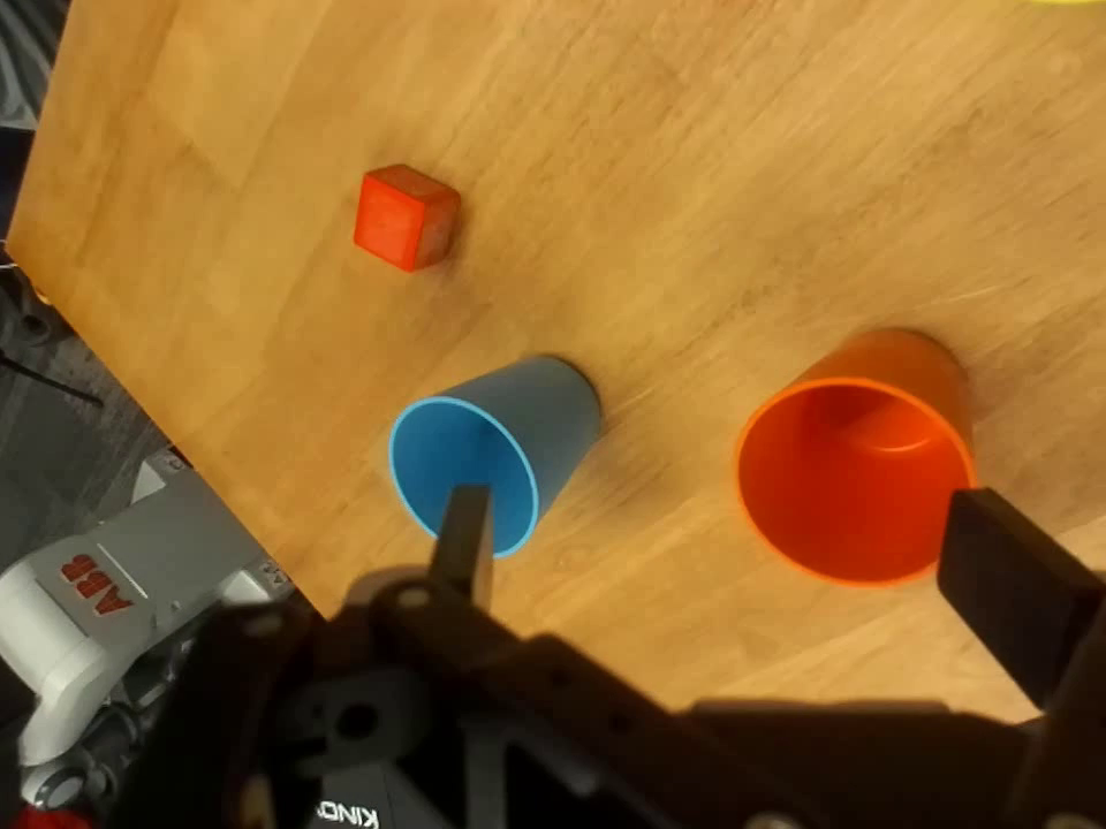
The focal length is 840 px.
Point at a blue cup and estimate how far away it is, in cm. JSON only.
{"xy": [530, 447], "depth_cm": 34.4}
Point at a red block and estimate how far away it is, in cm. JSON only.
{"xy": [407, 203], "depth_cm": 38.4}
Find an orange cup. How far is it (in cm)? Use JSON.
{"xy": [857, 445], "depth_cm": 35.1}
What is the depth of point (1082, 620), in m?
0.120
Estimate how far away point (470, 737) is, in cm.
9.6
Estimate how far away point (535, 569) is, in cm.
47.8
